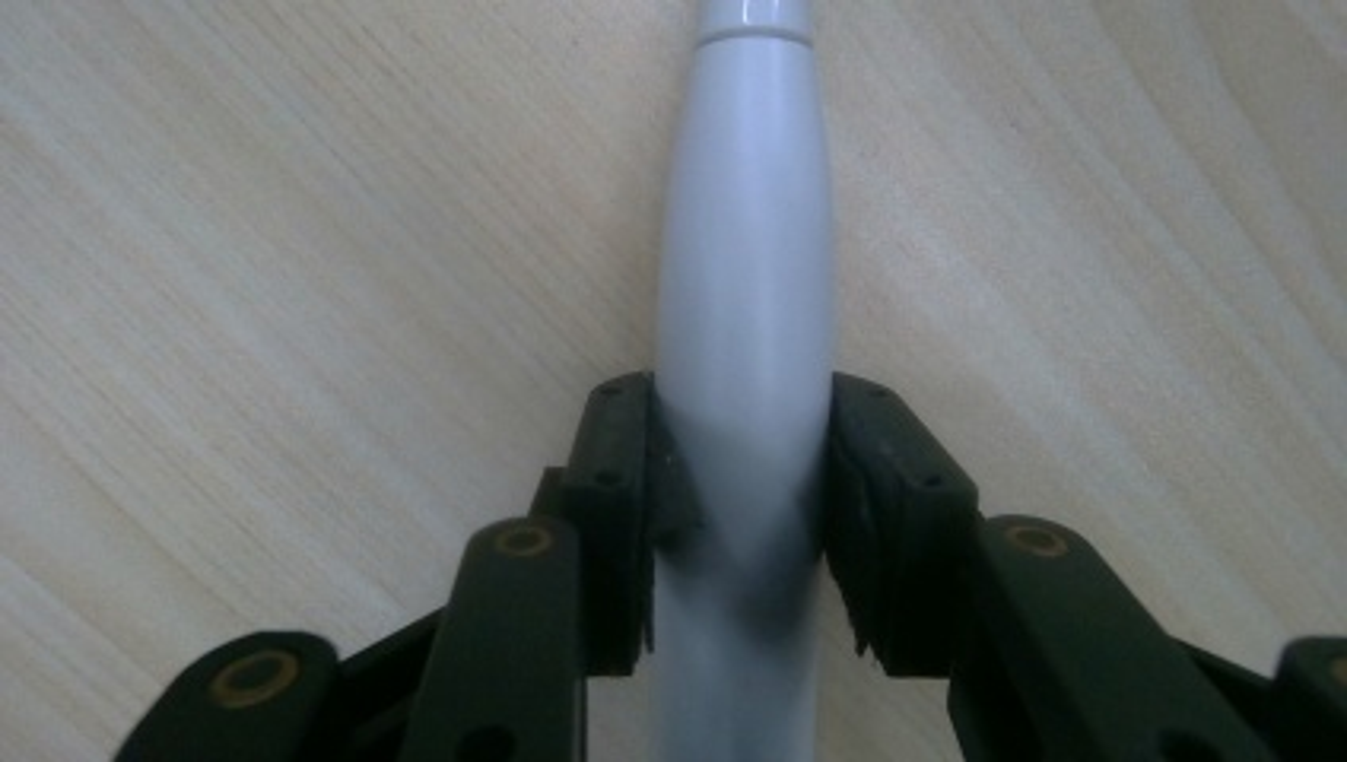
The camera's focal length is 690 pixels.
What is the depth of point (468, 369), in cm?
11.8
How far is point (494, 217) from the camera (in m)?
0.114
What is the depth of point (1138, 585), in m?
0.123
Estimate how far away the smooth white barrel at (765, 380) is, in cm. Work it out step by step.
Actual span ≈ 2.2 cm
Opposite edges: (656, 380), (830, 380)
Span in pixels = 830 - 656 = 174 px
Distance = focal length × actual span / span in pixels = 690 × 2.2 / 174 = 8.7 cm
